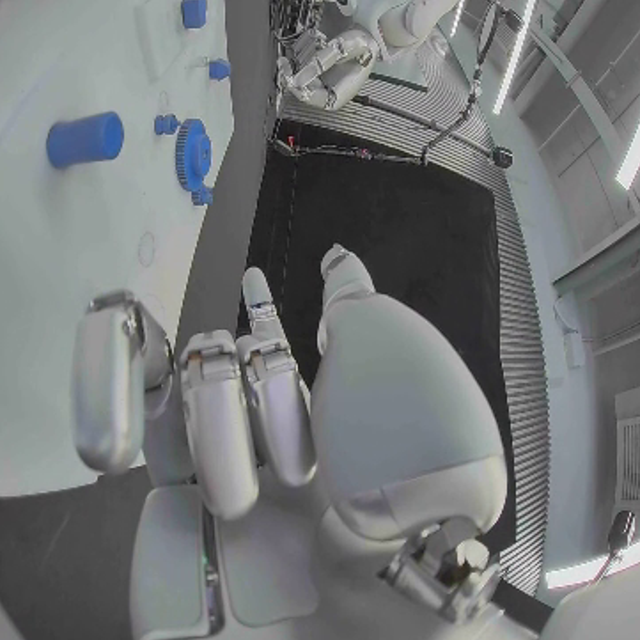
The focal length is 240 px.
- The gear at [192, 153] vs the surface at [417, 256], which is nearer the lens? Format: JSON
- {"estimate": "gear at [192, 153]"}
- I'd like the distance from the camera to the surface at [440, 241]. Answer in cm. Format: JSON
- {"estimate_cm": 128.2}
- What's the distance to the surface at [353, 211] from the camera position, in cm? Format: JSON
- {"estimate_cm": 119.2}
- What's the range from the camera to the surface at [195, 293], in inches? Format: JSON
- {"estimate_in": 11.9}
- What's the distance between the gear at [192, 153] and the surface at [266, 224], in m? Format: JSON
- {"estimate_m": 0.938}
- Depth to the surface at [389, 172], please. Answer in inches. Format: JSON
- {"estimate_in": 49.8}
